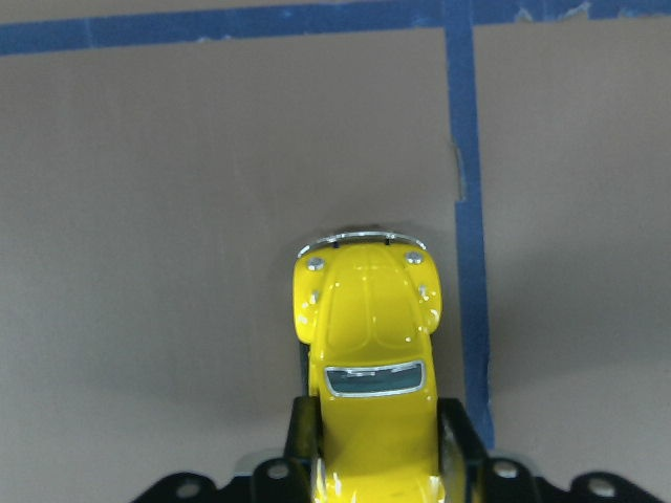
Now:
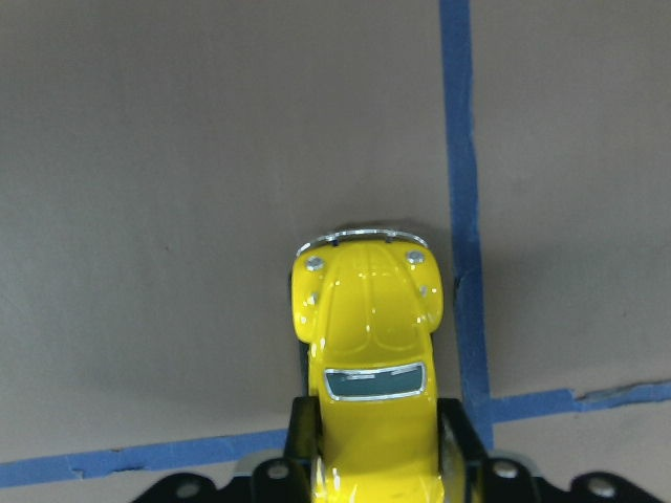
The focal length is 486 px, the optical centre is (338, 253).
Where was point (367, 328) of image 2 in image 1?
moved
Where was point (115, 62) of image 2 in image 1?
[173, 347]
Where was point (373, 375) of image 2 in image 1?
moved
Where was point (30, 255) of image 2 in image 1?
out of view
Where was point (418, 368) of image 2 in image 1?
moved
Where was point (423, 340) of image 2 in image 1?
moved
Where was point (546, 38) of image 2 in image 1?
[555, 314]
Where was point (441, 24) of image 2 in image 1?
[462, 307]
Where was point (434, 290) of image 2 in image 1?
moved
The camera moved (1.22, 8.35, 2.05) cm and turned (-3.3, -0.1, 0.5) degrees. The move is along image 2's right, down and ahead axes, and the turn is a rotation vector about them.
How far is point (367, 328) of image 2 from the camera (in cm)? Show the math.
Match in image 1: it moved, so can't triangulate
Depth by eye ≈ 14.6 cm
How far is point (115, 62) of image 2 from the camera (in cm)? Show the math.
Match in image 1: (173, 347)
Lens distortion: small
Without the rotation = (173, 347) rotated by (3.3, 0.1, -0.5) degrees = (176, 320)
Shift in y = 320 − 62 = 258 px
Pixels from centre = 320 − 253 = 67 px
Depth = (focal length × move down − pixels from centre × move ahead) ÷ shift = (486 × 8.35 − 67 × 2.05) ÷ 258 = (4058.1 − 137.35) ÷ 258 = 3920.75 ÷ 258 = 15.2 cm
